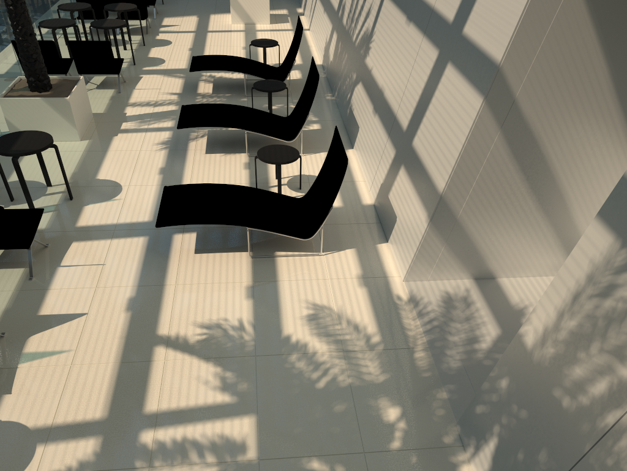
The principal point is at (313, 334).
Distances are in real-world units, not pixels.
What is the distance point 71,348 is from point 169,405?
1229 mm

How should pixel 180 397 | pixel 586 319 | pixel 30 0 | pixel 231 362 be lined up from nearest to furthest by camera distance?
pixel 586 319 < pixel 180 397 < pixel 231 362 < pixel 30 0

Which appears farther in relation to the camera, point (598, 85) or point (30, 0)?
point (30, 0)

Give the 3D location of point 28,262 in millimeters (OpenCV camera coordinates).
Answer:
(-3155, -805, 5908)

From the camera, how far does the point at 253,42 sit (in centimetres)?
1077

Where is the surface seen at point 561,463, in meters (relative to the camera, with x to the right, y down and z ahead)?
(1.48, 0.76, 3.17)

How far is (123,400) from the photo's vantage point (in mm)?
4497

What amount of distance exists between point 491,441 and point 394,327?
1702 mm

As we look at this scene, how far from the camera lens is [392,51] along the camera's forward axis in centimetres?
708

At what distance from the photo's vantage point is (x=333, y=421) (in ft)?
14.4

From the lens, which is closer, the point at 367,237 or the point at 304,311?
the point at 304,311

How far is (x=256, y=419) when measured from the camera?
4386 millimetres

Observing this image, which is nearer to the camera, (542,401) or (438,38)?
(542,401)

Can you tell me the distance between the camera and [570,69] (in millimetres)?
4484

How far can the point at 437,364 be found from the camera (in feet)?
16.1

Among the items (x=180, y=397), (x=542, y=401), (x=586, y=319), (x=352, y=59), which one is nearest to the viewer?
(x=586, y=319)

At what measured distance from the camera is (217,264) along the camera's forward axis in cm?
597

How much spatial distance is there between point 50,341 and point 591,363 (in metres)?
4.49

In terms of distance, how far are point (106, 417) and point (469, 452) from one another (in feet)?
9.58

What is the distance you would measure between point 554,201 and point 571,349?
2.71m

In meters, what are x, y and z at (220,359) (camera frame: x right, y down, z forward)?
(-0.85, 0.23, 4.88)

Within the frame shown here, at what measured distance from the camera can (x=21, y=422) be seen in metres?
4.29

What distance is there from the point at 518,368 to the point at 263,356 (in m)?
2.25
